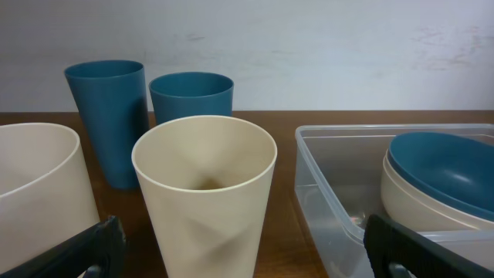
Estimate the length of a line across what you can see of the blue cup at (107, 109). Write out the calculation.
Physical size ≈ 17.8 cm
Edge pixels: (103, 61), (114, 186)
Size in the image = √((114 − 103)² + (186 − 61)²) = 125 px
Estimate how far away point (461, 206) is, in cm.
23.8
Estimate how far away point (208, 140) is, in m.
0.204
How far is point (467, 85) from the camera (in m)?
0.696
